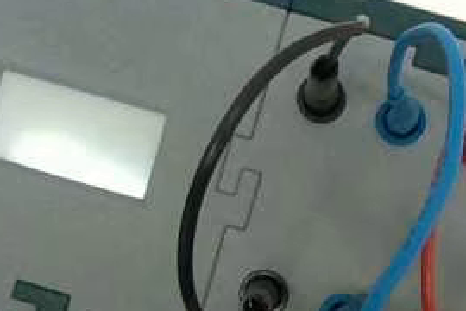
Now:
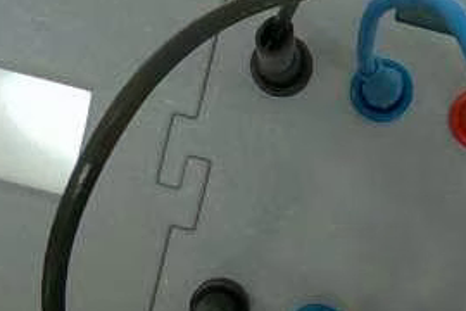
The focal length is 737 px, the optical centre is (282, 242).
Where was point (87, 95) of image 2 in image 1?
[162, 118]
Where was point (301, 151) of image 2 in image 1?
[334, 167]
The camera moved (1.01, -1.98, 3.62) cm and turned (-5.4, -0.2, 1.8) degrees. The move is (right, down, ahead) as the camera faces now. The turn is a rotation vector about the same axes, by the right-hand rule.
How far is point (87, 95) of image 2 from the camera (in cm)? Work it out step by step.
Same point in image 1: (162, 118)
Lens distortion: small
Without the rotation = (162, 118) rotated by (5.4, 0.2, -1.8) degrees = (157, 49)
Shift in x = 157 - 87 = 70 px
Pixels from centre = 157 - 282 = -125 px
Depth = (focal length * move right - pixels from centre * move ahead) / shift = (737 * 1.01 - (-125) * 3.62) / 70 = (744.37 - (-452.5)) / 70 = 1196.87 / 70 = 17.1 cm
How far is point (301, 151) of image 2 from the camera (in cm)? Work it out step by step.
Same point in image 1: (334, 167)
Lens distortion: small
Without the rotation = (334, 167) rotated by (5.4, 0.2, -1.8) degrees = (334, 94)
Shift in y = 94 - 151 = -57 px
Pixels from centre = 94 - 242 = -148 px
Depth = (focal length * move down - pixels from centre * move ahead) / shift = (737 * (-1.98) - (-148) * 3.62) / (-57) = (-1459.26 - (-535.76)) / (-57) = -923.5 / (-57) = 16.2 cm
